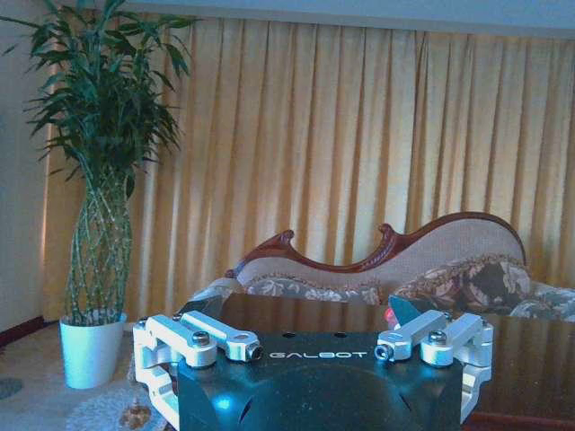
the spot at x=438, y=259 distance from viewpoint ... 1941 millimetres.
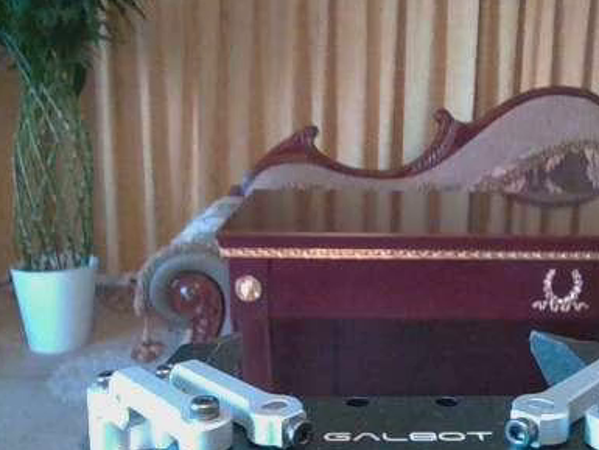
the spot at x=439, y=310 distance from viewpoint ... 1059 millimetres.
